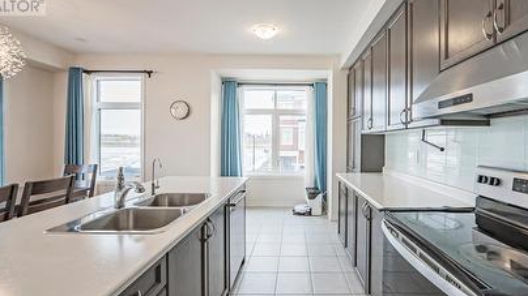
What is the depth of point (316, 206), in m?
5.430
